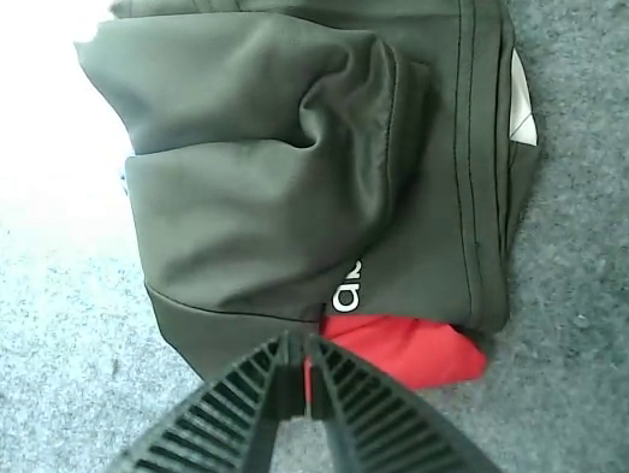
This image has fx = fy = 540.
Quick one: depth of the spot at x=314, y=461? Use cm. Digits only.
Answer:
27.1
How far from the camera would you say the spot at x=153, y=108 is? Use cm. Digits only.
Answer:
23.2
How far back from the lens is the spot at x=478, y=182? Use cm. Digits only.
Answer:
25.3
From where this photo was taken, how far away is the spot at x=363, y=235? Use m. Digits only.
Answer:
0.240
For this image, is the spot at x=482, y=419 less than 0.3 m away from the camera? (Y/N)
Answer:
Y
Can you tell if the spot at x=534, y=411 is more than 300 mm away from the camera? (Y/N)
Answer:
N
